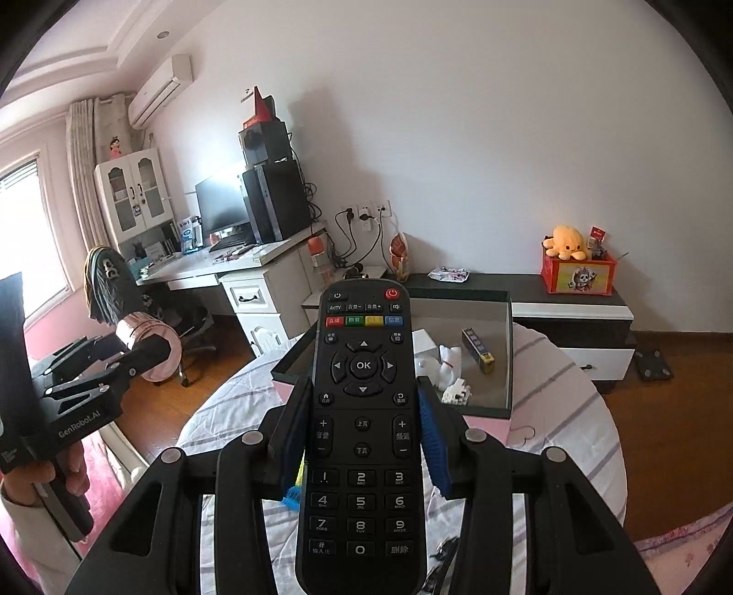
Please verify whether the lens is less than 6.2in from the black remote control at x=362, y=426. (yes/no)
yes

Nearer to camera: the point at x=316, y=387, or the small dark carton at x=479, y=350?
The point at x=316, y=387 is the nearer one.

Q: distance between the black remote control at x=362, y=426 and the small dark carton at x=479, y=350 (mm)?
My estimate is 288mm.

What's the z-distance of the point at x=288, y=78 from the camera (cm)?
Estimated at 107.9cm.

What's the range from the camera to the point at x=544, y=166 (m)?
Its depth is about 0.906m.

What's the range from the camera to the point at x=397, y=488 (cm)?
Approximately 8.1cm.

